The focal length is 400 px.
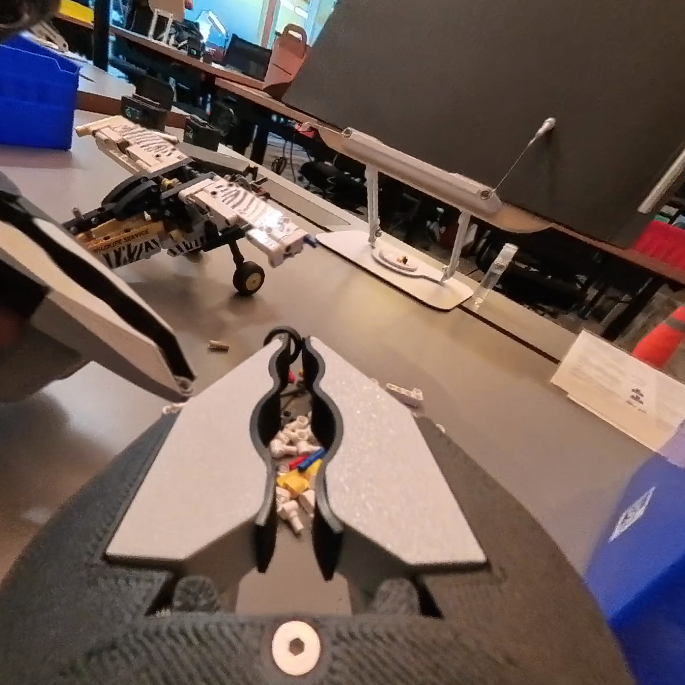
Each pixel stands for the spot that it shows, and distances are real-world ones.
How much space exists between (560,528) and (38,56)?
696 millimetres

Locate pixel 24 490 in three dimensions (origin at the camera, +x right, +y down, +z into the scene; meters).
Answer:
(-0.139, 0.065, 0.153)

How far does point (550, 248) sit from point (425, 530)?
2082mm

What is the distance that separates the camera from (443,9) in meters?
0.509

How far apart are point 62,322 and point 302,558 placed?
145 mm

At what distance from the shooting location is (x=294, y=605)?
160mm

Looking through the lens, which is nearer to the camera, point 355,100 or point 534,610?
point 534,610

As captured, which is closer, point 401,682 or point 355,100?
point 401,682

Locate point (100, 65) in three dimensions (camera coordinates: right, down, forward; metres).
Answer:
(-0.896, -1.008, 1.454)

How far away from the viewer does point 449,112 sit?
487mm

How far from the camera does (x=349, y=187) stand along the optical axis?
84.05 inches

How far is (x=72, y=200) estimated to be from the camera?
0.412m

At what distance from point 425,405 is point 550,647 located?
11.09 inches

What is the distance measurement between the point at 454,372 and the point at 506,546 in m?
0.345

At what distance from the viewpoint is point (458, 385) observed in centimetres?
38.2

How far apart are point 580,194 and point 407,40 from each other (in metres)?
0.283

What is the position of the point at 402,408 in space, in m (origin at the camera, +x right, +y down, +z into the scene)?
(0.014, 0.017, 0.099)

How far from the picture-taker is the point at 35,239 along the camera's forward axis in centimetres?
16.1

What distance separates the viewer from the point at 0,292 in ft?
0.409

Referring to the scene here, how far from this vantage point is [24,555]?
0.056m
